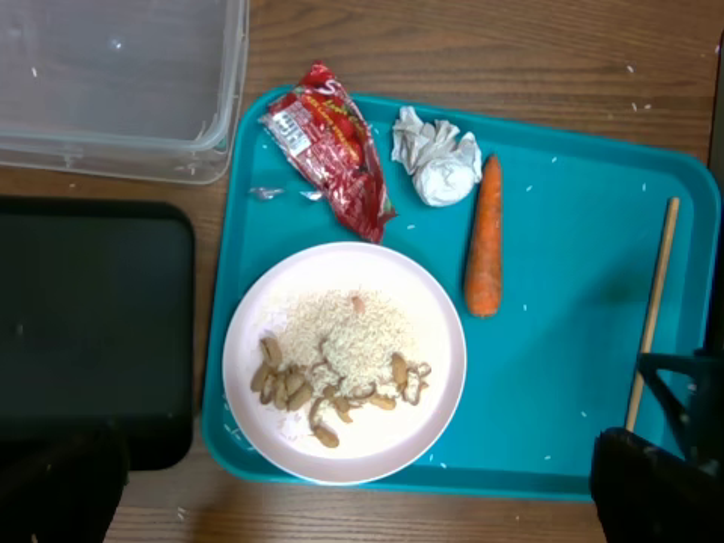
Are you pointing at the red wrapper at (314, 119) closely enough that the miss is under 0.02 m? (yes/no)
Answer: No.
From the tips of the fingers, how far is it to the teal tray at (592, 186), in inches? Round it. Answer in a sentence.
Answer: The Euclidean distance from the gripper fingertips to the teal tray at (592, 186) is 16 in.
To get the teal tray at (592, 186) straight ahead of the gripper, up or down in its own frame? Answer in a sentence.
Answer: In the gripper's own frame, pointing straight at the teal tray at (592, 186) requires the gripper to move down.
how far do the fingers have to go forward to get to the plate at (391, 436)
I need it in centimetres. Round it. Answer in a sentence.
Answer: Depth-wise, along the approach, the plate at (391, 436) lies in front of the fingers by 22 cm.
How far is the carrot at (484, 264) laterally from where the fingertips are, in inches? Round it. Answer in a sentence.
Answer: Laterally, the carrot at (484, 264) lies away from the gripper tips by 4 in to the right.
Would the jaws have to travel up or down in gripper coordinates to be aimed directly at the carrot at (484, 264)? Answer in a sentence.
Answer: For pointing at the carrot at (484, 264), the required vertical shift in the gripper's own frame is down.
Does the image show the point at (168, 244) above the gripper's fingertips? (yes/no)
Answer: Yes.
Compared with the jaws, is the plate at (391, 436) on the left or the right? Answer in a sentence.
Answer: The side of the gripper that the plate at (391, 436) is on is the right.
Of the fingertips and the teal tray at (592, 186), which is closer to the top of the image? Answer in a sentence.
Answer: The teal tray at (592, 186) is nearer the top of the image than the fingertips.
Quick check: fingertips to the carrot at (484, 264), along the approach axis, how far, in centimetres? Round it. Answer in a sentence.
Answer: Ignoring sideways offset, the carrot at (484, 264) is ahead of the fingertips along the gripper's pointing direction by 28 cm.
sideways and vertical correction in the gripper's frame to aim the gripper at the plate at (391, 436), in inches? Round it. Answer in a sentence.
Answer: Aligning the claw with the plate at (391, 436) in the tool frame takes 1 in to the right and 9 in down.
